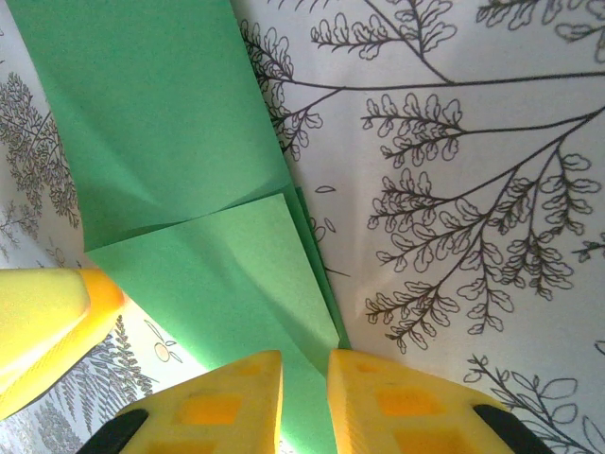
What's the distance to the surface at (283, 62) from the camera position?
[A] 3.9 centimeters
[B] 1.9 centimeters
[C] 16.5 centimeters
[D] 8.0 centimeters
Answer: D
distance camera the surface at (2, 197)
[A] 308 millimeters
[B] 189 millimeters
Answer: B
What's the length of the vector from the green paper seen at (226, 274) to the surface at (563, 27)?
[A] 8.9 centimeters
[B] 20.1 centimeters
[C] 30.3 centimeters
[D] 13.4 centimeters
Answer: A
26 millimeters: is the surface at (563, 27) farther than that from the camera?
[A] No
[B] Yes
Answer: B
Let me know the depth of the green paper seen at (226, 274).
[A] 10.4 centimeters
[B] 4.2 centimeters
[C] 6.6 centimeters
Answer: A
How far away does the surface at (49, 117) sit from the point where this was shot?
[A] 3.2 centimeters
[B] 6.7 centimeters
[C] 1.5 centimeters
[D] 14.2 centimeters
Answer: D
